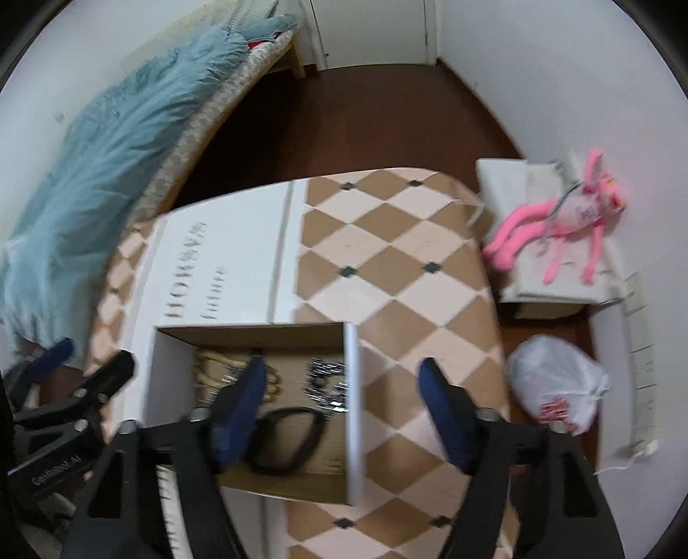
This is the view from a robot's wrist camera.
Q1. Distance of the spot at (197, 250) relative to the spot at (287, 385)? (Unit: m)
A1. They're about 0.218 metres apart.

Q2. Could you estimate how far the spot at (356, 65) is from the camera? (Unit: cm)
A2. Its depth is about 150.4 centimetres.

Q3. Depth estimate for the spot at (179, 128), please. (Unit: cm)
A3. Close to 48.9 centimetres.

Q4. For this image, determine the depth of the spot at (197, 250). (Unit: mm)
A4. The camera is 313 millimetres from the spot at (197, 250).

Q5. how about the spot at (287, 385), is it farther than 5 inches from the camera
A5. yes

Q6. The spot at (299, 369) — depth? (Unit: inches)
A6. Depth: 9.0 inches.

